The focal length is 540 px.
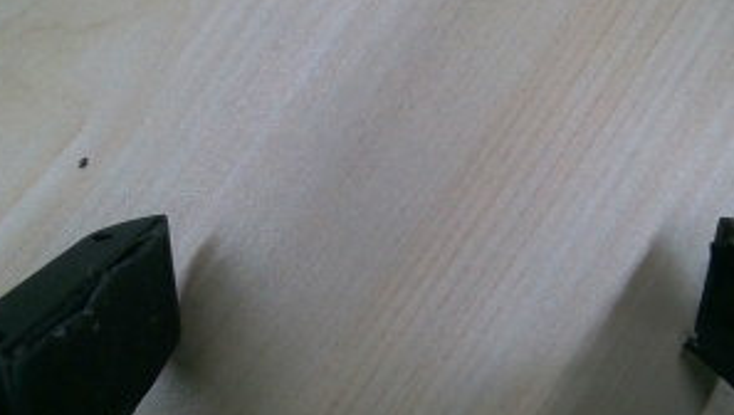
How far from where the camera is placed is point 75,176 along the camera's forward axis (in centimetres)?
10.6

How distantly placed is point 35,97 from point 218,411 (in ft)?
0.24

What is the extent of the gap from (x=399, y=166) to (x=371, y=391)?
0.04 metres

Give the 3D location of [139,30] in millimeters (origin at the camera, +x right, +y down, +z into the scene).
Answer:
(-47, -36, 112)

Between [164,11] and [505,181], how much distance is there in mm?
78

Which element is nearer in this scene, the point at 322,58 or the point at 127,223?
the point at 127,223

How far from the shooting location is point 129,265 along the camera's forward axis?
0.07 metres

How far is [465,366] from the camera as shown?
93 millimetres

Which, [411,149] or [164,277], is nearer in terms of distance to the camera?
[164,277]

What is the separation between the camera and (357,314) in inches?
3.81

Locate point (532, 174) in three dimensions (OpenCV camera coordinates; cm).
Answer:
(3.1, -0.6, 10.0)

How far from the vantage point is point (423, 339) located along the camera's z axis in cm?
9.5

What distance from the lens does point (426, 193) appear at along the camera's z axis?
0.330ft

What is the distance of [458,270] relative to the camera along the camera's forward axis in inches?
3.82

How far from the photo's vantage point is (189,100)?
0.11 meters

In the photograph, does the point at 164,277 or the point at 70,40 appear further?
the point at 70,40

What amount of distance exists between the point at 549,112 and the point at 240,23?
6.5cm

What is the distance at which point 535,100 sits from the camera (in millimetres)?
103

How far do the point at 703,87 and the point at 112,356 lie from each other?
0.11 metres

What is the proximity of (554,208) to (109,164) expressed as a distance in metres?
0.09

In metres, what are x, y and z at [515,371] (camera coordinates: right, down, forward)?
(0.026, 0.029, 0.093)
